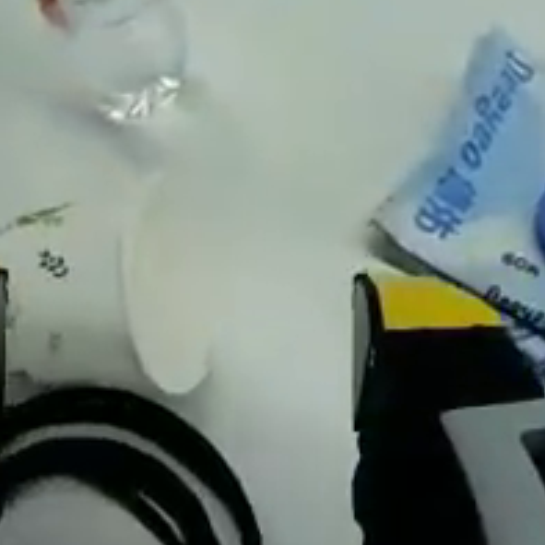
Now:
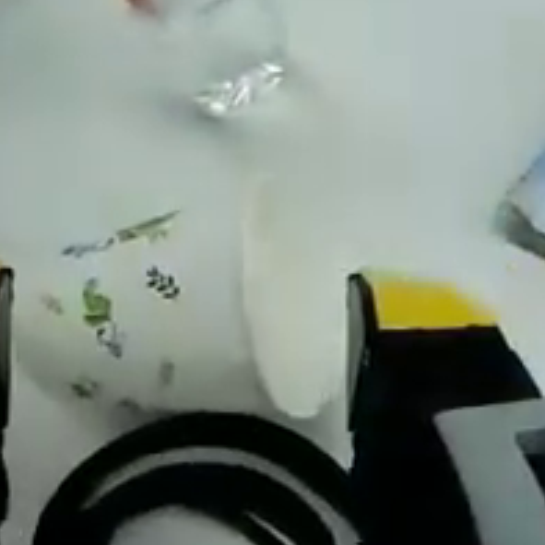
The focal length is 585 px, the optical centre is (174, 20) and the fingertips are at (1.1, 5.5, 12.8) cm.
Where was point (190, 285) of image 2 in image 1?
[78, 268]
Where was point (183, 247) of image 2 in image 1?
[75, 234]
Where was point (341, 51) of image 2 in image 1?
[235, 70]
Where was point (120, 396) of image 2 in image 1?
[14, 367]
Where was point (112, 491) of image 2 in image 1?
[6, 459]
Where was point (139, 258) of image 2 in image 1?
[35, 242]
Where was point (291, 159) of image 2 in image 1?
[181, 164]
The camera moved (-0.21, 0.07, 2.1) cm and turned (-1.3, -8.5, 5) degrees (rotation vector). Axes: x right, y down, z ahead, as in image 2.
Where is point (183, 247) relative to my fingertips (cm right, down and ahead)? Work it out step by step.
In image 1: (75, 234)
Lens distortion: noticeable, but triangulation still works here
With the camera's turn undone = (75, 234) rotated by (1.3, 8.5, -5) degrees = (181, 221)
Disparity in y = 221 − 247 = -26 px
Pixels from centre = 221 − 20 = 201 px
Depth = (focal length × move down − pixels from centre × move ahead) / disparity = (585 × 0.07 − 201 × 2.1) / (-26) = (40.95 − 422.1) / (-26) = -381.15 / (-26) = 14.7 cm
Right of the camera ≈ 0.3 cm
Down from the camera ≈ 6.1 cm
From the fingertips = (right, down, depth) − fingertips = (0.3, 6.1, 14.7) − (1.1, 5.5, 12.8) = (-0.8, 0.6, 1.9) cm
Between the fingers? no
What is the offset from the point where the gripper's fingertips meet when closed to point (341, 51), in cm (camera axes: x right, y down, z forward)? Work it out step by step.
In image 1: (235, 70)
Lens distortion: too large to triangulate
Estimated depth ≈ 26.2 cm
Right of the camera ≈ 7.7 cm
Down from the camera ≈ 1.4 cm
From the fingertips = (right, down, depth) − fingertips = (7.7, 1.4, 26.2) − (1.1, 5.5, 12.8) = (6.6, -4.1, 13.4) cm
Between the fingers? no
